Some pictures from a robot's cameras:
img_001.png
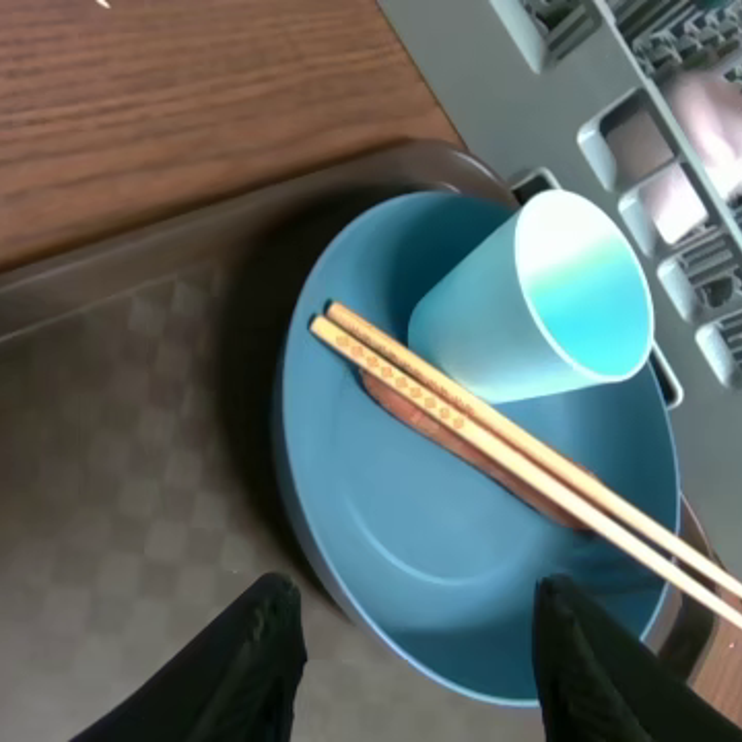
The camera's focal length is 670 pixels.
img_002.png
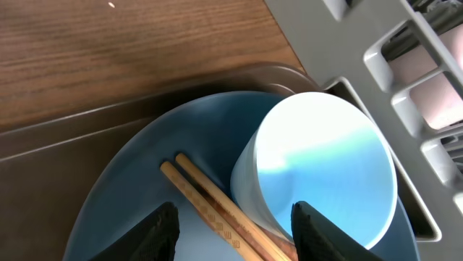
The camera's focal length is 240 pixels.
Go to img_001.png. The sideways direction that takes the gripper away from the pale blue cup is left.
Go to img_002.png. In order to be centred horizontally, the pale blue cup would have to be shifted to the left.
